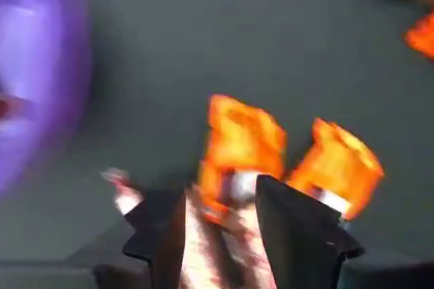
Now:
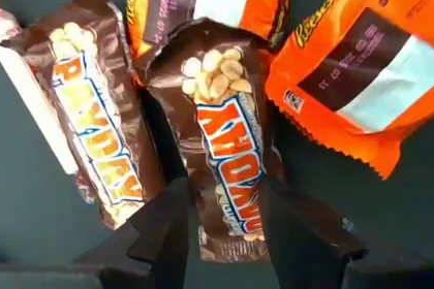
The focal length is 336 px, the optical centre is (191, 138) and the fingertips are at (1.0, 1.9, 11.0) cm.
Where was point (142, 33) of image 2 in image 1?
[217, 198]
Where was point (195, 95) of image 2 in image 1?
[246, 226]
